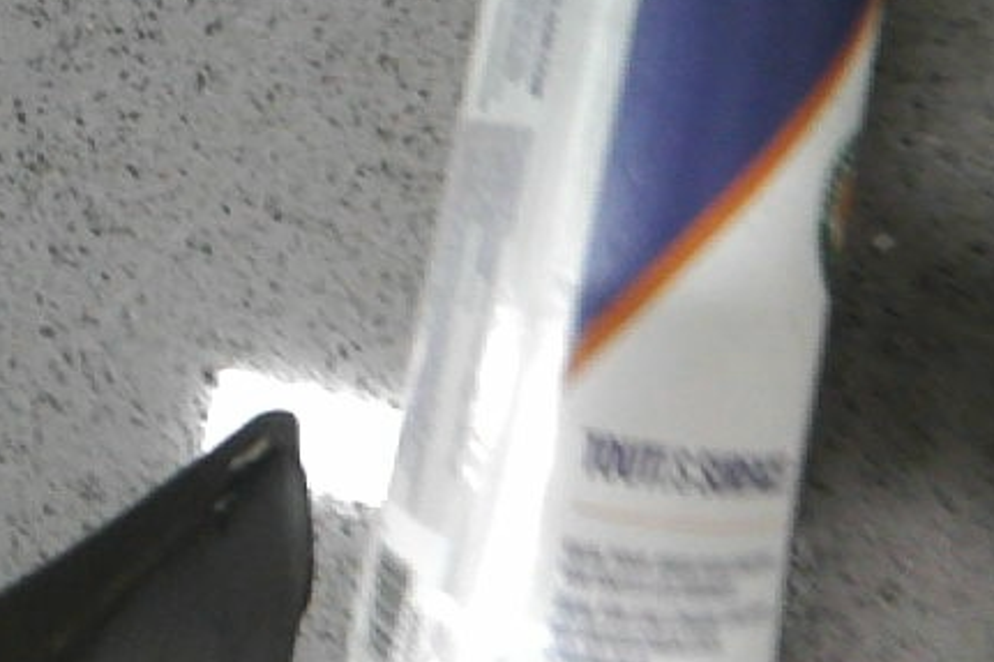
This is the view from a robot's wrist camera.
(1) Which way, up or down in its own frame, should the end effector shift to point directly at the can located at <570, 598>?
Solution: down
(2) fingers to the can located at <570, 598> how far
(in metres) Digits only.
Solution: 0.071
